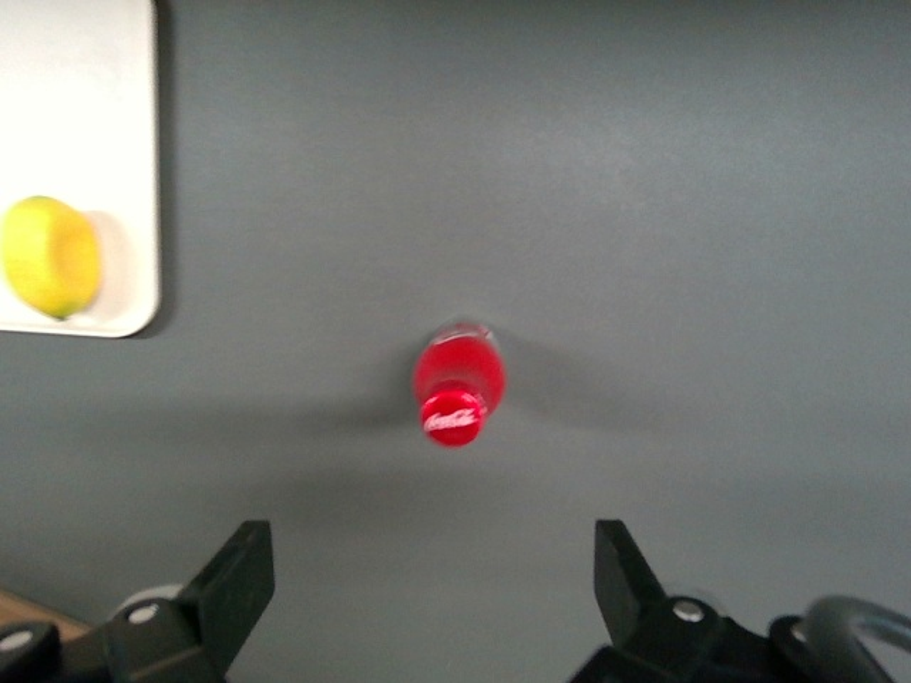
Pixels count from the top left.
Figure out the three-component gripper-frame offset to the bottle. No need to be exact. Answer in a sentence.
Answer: That's 1 centimeter to the right, 2 centimeters up and 14 centimeters forward.
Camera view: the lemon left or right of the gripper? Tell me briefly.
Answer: Easy: left.
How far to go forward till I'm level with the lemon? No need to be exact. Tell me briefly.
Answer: 22 centimeters ahead.
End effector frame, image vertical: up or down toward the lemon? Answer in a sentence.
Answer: It has to go up to point at the lemon.
